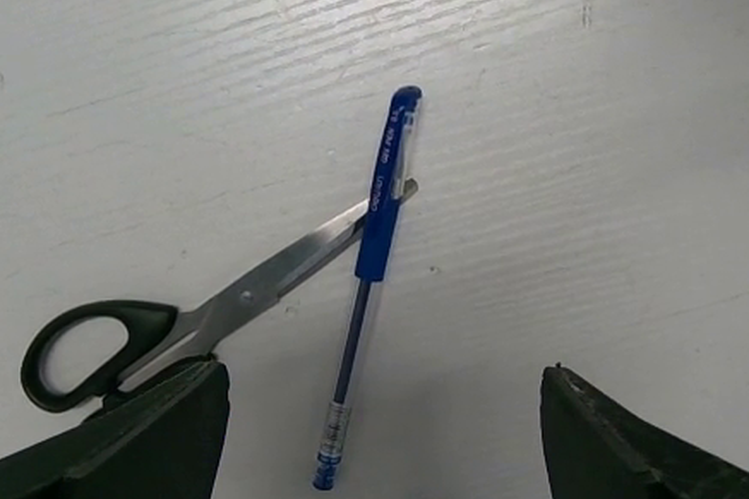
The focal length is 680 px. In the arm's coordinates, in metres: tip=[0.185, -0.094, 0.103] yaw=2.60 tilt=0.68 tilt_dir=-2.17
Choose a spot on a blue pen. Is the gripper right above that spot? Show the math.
Blue pen: pixel (389, 174)
Spot straight below the gripper: (380, 296)
Error right in the picture ≈ 0.003 m
Error up in the picture ≈ 0.043 m
Picture right, in the arm's axes = (cos(yaw), sin(yaw)) = (cos(2.60), sin(2.60)) = (-0.857, 0.516)
Picture up, in the arm's axes = (-sin(yaw), cos(yaw)) = (-0.516, -0.857)
Move = error right * picture right + error up * picture up = 0.003 * (-0.857, 0.516) + 0.043 * (-0.516, -0.857) = (-0.025, -0.035) m
New position = tip + move = (0.185, -0.094) + (-0.025, -0.035) = (0.160, -0.129) m
Distance to move = sqrt((-0.025)^2 + (-0.035)^2) = 0.043 m
Lined up (within 0.02 m)? 0.043 >= 0.02, so no
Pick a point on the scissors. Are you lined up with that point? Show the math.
Scissors: pixel (165, 333)
Spot straight below the gripper: (380, 296)
Error right in the picture ≈ -0.078 m
Error up in the picture ≈ -0.013 m
Picture right, in the arm's axes = (cos(yaw), sin(yaw)) = (cos(2.60), sin(2.60)) = (-0.857, 0.516)
Picture up, in the arm's axes = (-sin(yaw), cos(yaw)) = (-0.516, -0.857)
Move = error right * picture right + error up * picture up = -0.078 * (-0.857, 0.516) + (-0.013) * (-0.516, -0.857) = (0.074, -0.029) m
New position = tip + move = (0.185, -0.094) + (0.074, -0.029) = (0.259, -0.123) m
Distance to move = sqrt(0.074^2 + (-0.029)^2) = 0.079 m
Lined up (within 0.02 m)? 0.079 >= 0.02, so no
